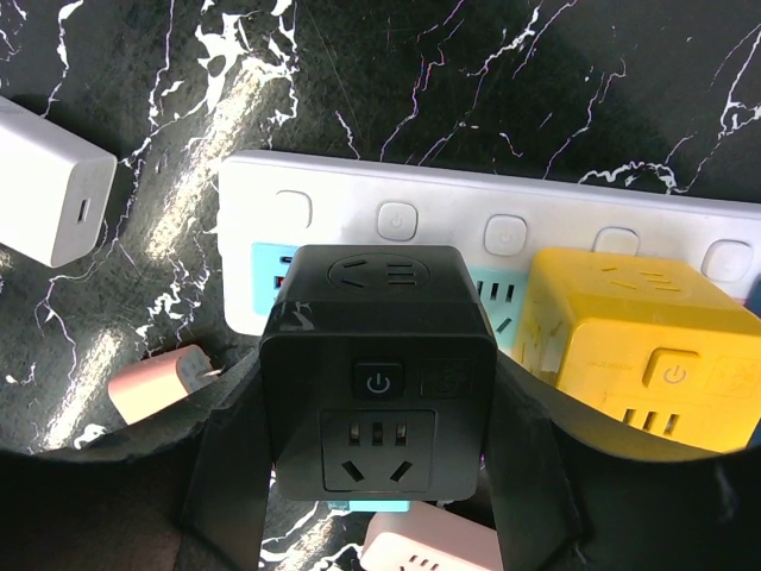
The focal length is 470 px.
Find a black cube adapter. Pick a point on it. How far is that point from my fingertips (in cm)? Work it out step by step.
Where the fingertips would meet: pixel (379, 351), depth ≈ 14.9 cm
Black cube adapter: pixel (378, 345), depth ≈ 11.0 cm
Forward = object depth − fingertip depth = 11.0 − 14.9 = -3.9 cm
Right of the fingertips ≈ 0.0 cm
Down from the fingertips ≈ -0.6 cm
Straight-line distance = √(forward² + right² + down²) = √((-3.9)² + 0.0² + (-0.6)²) = 3.9 cm
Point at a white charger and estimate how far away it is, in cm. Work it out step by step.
Position in the image: (48, 196)
Edges: (58, 126), (58, 267)
Apparent span = 267 − 126 = 141 px
Actual span ≈ 6.1 cm
Distance from the camera = focal length × actual span ÷ apparent span = 470 × 6.1 ÷ 141 = 20.3 cm
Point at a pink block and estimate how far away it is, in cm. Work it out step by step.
Position in the image: (155, 387)
Edges: (113, 404), (207, 356)
Apparent span = √((207 − 113)² + (404 − 356)²) = 106 px
Actual span ≈ 5.1 cm
Distance from the camera = focal length × actual span ÷ apparent span = 470 × 5.1 ÷ 106 = 22.6 cm
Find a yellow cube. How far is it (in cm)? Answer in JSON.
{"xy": [618, 345], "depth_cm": 12.8}
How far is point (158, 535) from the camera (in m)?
0.066
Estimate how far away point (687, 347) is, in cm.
12.6
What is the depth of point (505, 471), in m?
0.108
